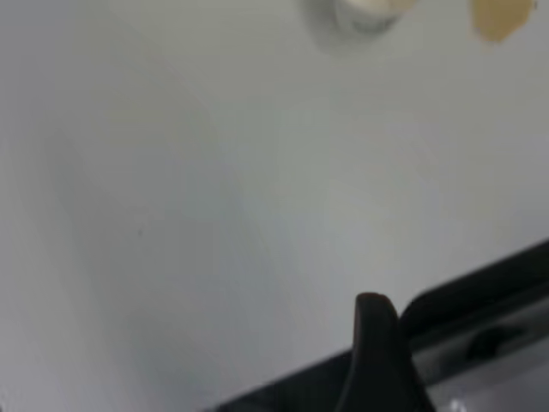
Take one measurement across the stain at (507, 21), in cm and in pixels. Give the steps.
Physical span ≈ 5.8 cm
Edge pixels: (473, 21), (527, 21)
Span in pixels = 527 - 473 = 54 px
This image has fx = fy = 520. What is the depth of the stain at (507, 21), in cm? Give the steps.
Distance = focal length * physical span / span in pixels = 520 * 5.8 / 54 = 55.9 cm
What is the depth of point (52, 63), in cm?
56.4
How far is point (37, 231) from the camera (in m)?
0.557
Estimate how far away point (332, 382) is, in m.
0.553
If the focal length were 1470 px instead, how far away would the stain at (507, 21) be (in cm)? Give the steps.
Distance = focal length * physical span / span in pixels = 1470 * 5.8 / 54 = 157.9 cm
